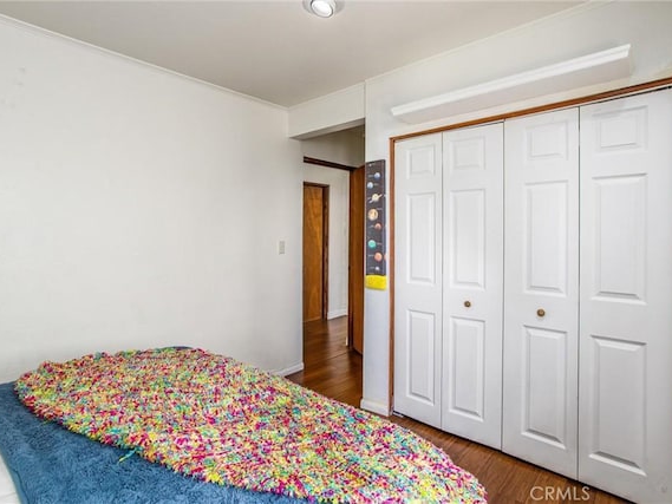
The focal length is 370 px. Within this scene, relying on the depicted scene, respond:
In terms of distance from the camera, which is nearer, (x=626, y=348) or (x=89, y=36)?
(x=626, y=348)

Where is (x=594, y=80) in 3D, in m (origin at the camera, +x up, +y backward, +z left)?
(0.84, -1.79, -1.27)

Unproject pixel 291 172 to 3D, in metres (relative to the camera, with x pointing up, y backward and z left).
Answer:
(0.76, -3.57, 0.43)

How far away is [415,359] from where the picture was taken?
2.61 metres

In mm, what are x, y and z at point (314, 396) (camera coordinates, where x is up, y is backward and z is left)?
(-570, -1466, 83)

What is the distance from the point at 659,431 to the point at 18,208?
11.4 ft

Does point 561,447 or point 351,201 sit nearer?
point 561,447

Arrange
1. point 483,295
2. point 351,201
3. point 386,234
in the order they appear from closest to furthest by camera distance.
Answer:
point 483,295
point 386,234
point 351,201

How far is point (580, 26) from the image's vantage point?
189cm

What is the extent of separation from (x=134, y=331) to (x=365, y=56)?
240cm

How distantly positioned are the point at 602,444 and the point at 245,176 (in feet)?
9.86

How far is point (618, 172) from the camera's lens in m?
1.78

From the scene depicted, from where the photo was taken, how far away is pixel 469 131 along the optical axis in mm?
2305

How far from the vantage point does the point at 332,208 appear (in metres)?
5.80

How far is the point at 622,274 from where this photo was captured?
1.78 meters

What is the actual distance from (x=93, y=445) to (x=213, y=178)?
218 cm

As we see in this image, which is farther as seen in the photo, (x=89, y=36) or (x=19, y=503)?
(x=89, y=36)

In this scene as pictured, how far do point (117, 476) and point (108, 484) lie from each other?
0.10 feet

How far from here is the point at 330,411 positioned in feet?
4.33

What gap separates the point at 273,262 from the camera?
343 cm

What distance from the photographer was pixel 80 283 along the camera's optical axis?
2.31m

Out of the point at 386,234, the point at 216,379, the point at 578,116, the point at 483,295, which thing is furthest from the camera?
the point at 386,234

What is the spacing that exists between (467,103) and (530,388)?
1690 millimetres
